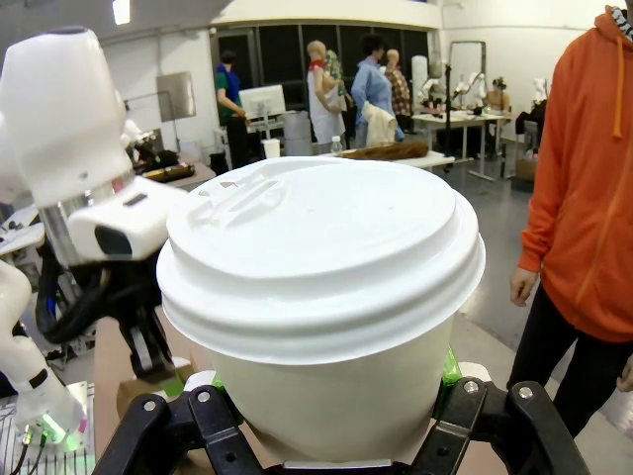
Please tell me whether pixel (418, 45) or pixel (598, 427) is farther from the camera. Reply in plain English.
Checking pixel (418, 45) against pixel (598, 427), the farther from the camera turns out to be pixel (418, 45).
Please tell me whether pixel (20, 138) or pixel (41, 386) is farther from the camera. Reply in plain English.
Checking pixel (20, 138) against pixel (41, 386), the farther from the camera turns out to be pixel (41, 386).
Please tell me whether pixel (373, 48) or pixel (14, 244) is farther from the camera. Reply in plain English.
Checking pixel (373, 48) against pixel (14, 244), the farther from the camera turns out to be pixel (373, 48).
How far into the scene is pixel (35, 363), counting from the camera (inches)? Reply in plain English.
From the viewpoint of this photo, pixel (35, 363) is 22.7 inches away.
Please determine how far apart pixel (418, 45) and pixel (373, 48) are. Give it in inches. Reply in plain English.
The segment joining pixel (418, 45) and pixel (373, 48) has a length of 198.2 inches.
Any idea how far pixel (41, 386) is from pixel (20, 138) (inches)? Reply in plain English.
A string stretched from pixel (41, 386) to pixel (20, 138) would measure 27.6 inches.
